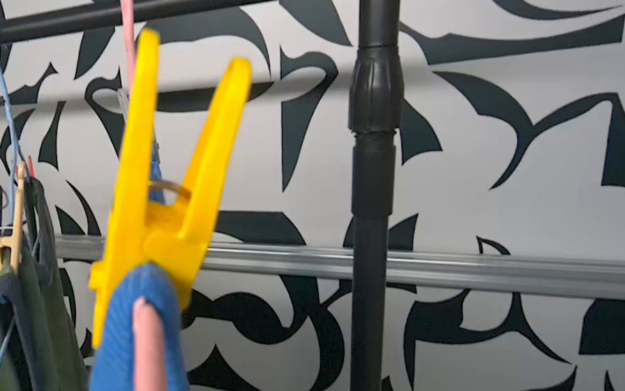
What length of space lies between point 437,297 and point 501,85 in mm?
244

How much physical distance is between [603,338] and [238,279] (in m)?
0.422

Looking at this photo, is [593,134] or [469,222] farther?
[469,222]

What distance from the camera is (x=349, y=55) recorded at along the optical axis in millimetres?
599

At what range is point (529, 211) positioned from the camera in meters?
0.625

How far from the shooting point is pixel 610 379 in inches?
26.02

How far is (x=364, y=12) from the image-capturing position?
0.313 m

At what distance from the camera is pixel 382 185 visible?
0.333 m

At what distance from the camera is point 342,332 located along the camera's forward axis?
0.697 metres

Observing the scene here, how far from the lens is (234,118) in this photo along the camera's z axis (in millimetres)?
115

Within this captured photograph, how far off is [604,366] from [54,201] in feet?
2.492

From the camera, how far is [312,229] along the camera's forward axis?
66.4 centimetres

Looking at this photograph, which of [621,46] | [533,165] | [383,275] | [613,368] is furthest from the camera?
[613,368]

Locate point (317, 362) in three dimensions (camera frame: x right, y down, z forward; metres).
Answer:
(-0.001, 0.226, 0.713)

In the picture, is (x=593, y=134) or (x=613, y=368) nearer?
(x=593, y=134)

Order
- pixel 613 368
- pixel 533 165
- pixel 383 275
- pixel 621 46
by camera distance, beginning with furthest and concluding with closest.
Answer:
pixel 613 368 > pixel 533 165 > pixel 621 46 > pixel 383 275

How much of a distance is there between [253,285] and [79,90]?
38.1 cm

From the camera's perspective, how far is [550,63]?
581 millimetres

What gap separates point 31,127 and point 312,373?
56.9cm

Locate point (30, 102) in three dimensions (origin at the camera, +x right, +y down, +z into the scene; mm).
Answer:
(-447, -143, 662)

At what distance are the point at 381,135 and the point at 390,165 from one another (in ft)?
0.065

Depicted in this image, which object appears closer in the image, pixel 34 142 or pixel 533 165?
pixel 533 165

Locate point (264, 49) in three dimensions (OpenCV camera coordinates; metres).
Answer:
(-0.065, -0.172, 0.606)
